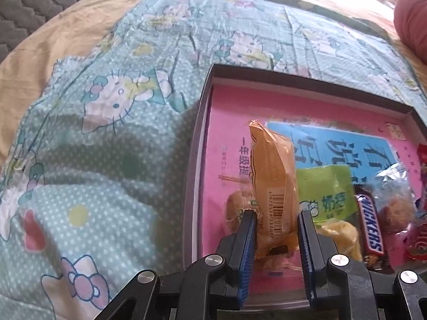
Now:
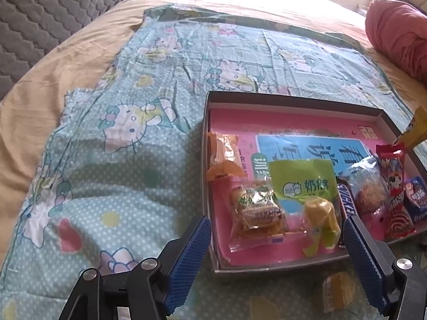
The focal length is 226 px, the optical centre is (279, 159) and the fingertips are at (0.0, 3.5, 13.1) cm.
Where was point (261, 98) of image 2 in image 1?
[275, 77]
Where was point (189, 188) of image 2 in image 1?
[175, 183]
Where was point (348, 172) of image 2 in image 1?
[373, 180]
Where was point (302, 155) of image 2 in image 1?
[320, 152]
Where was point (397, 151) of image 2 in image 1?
out of view
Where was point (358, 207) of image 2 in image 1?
[382, 226]
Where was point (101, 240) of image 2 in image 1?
[63, 243]
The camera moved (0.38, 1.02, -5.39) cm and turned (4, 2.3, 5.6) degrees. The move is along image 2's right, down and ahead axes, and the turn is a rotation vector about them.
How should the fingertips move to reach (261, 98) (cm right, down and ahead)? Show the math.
Same point in image 1: (275, 77)
Lens distortion: small
Corrected for the turn = (275, 77) rotated by (-4, -2.3, -5.6) degrees = (259, 95)
Shift in y = 95 − 98 = -3 px, too small to triangulate
Depth by eye ≈ 30.6 cm
Right of the camera ≈ -2.6 cm
Down from the camera ≈ -8.5 cm
Offset = (right, down, depth) − fingertips = (-2.6, -8.5, 30.6) − (0.0, 3.5, 13.1) = (-2.6, -12.0, 17.5) cm
Between the fingers? no
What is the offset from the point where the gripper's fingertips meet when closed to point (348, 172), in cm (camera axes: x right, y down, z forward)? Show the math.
Same point in image 1: (373, 180)
Lens distortion: too large to triangulate
Depth by eye ≈ 24.9 cm
Right of the camera ≈ 7.8 cm
Down from the camera ≈ 1.4 cm
Offset = (right, down, depth) − fingertips = (7.8, 1.4, 24.9) − (0.0, 3.5, 13.1) = (7.8, -2.1, 11.8) cm
Between the fingers? no
